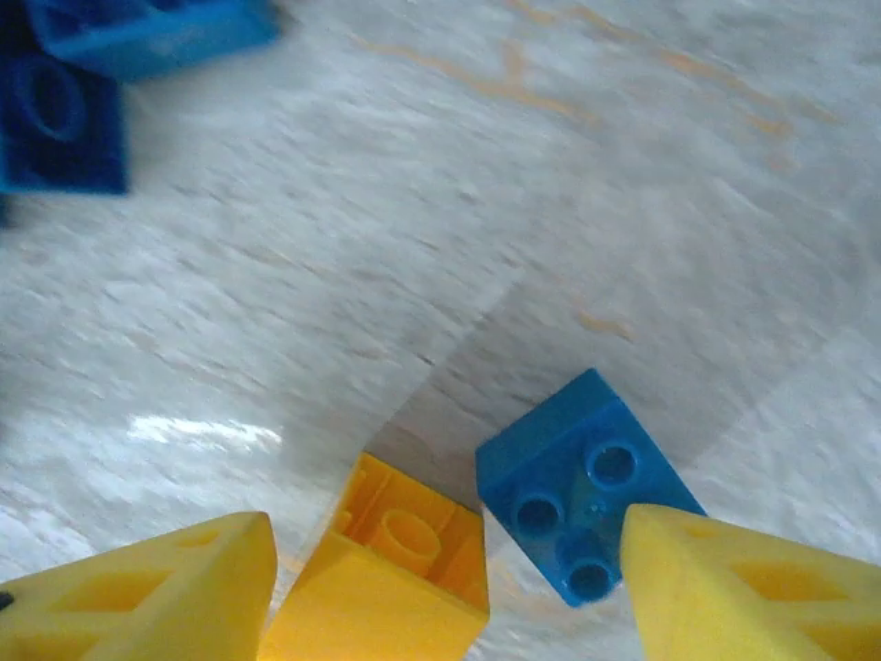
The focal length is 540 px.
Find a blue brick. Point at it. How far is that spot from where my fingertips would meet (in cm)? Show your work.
Where the fingertips would meet: pixel (448, 534), depth ≈ 9.3 cm
Blue brick: pixel (585, 503), depth ≈ 9.8 cm
Forward = object depth - fingertip depth = 9.8 - 9.3 = 0.5 cm
Right of the fingertips ≈ 2.5 cm
Down from the fingertips ≈ -0.4 cm
Total distance = sqrt(forward^2 + right^2 + down^2) = sqrt(0.5^2 + 2.5^2 + (-0.4)^2) = 2.6 cm
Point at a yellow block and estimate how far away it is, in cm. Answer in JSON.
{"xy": [399, 565], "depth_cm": 9.3}
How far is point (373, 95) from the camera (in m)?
0.103
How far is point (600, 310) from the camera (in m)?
0.110
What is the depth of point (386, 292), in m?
0.111
